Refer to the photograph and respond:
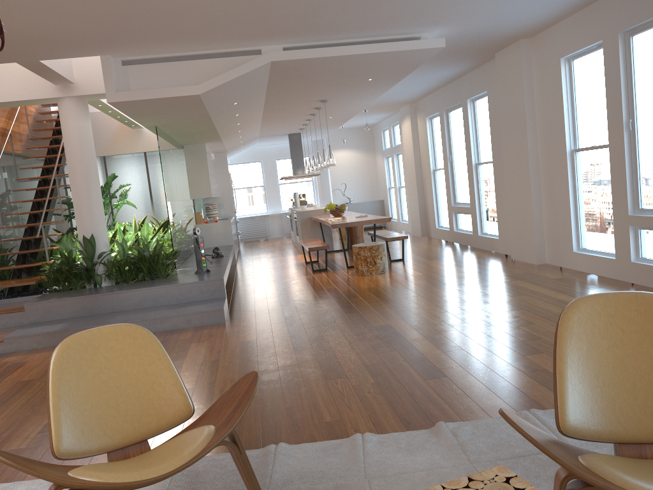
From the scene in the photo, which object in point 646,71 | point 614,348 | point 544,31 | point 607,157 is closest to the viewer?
point 614,348

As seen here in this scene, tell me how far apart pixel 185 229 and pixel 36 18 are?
5.06 meters

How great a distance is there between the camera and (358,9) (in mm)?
4839

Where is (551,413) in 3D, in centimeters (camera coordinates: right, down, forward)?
(111, 83, 279)

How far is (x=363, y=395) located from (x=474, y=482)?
204cm

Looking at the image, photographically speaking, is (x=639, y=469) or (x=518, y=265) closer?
(x=639, y=469)

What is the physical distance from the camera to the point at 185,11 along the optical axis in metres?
4.41

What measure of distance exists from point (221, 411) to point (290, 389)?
4.47 feet

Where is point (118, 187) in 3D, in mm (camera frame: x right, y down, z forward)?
(-3963, -1098, 10764)

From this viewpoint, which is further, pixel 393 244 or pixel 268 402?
pixel 393 244

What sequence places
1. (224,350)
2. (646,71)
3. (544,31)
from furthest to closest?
(544,31)
(646,71)
(224,350)

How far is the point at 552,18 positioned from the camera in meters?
5.90

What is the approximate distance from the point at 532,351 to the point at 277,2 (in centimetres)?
321

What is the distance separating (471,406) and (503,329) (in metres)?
1.49

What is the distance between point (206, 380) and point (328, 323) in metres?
1.51

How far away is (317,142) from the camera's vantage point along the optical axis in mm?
15527

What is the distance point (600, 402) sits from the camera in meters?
1.91

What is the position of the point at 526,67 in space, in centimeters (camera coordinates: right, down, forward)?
(238, -211, 674)

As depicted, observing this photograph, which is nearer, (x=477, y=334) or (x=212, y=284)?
(x=477, y=334)

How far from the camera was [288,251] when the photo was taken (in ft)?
38.4

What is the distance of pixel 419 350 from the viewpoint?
4056mm

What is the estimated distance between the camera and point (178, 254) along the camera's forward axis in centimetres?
736

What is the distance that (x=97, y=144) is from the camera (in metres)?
10.6
